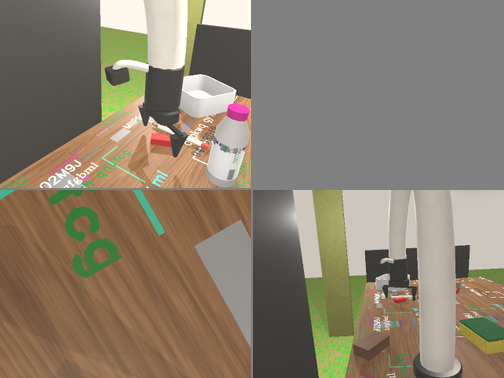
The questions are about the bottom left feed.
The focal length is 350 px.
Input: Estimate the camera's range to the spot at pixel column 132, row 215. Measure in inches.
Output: 5.4 in
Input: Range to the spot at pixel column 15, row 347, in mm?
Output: 150 mm
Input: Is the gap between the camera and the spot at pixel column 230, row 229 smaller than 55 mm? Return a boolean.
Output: false
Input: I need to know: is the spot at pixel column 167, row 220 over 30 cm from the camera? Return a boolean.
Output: false
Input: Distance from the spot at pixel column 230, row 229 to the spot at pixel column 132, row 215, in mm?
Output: 38 mm
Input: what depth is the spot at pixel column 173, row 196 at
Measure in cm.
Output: 13.5 cm
